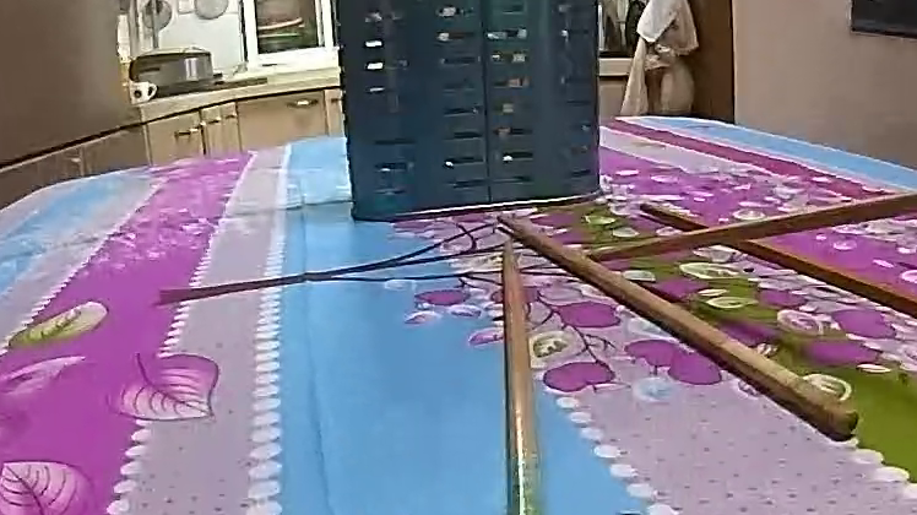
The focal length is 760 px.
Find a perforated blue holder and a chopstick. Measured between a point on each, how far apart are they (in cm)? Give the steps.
Perforated blue holder: pixel (467, 58), depth ~ 37.9 cm
Chopstick: pixel (829, 274), depth ~ 27.7 cm
Gap in the image plane ~ 19.1 cm
Depth gap = 37.9 - 27.7 = 10.2 cm
Straight-line distance = sqrt(gap in the image plane**2 + depth gap**2) = sqrt(19.1**2 + 10.2**2) = 21.7 cm
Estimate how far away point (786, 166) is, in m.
0.537
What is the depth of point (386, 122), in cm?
38.5
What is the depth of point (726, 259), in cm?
31.0
